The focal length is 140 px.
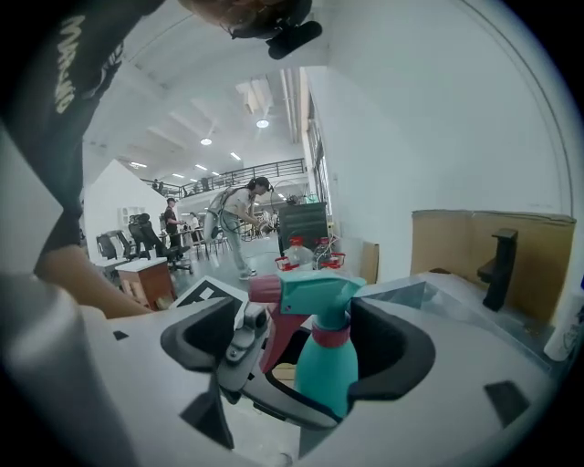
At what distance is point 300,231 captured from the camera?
1369mm

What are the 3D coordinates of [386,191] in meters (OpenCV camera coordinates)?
(0.585, -0.230, 0.724)

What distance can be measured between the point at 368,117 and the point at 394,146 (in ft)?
1.141

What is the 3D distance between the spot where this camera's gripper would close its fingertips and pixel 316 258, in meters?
1.122

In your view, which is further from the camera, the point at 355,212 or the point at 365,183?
the point at 355,212

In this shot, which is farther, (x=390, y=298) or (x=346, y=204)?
(x=346, y=204)

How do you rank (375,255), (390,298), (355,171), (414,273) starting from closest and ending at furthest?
(390,298), (414,273), (375,255), (355,171)

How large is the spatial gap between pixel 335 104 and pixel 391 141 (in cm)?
105.6

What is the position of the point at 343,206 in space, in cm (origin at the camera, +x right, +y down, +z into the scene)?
(65.8, -27.6, 162.9)

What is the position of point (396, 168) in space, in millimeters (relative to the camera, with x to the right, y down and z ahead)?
(561, -321, 588)

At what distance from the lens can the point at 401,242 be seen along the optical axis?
25.11 inches

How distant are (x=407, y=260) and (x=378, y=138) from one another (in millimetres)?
732

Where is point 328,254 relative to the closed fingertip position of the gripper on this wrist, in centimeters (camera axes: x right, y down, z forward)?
(33.4, 16.1, 102.4)

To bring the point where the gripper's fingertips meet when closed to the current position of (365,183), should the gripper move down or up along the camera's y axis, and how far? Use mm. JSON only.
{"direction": "up", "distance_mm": 410}

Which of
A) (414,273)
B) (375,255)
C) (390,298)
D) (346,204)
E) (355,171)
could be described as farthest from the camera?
(346,204)

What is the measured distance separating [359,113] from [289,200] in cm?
169.5

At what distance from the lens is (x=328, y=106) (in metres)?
1.386

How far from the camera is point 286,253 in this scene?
1.259 metres

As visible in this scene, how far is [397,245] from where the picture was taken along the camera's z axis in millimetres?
674

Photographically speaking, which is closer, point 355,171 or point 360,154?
point 360,154

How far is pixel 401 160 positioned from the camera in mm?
541

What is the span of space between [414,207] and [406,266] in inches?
12.36

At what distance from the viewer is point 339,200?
1.727 metres

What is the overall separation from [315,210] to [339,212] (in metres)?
0.633

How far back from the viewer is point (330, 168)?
1.928 metres

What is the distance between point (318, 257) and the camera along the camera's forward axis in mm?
1164
